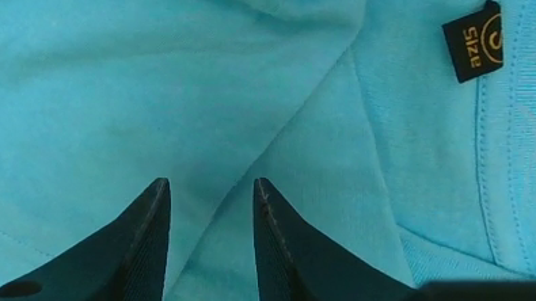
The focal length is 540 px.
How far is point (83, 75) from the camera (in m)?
0.164
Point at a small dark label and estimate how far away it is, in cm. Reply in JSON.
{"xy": [475, 42], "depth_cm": 13.5}
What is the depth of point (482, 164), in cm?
15.3
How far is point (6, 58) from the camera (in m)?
0.165
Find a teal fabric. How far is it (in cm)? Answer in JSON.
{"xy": [59, 0], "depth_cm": 15.5}
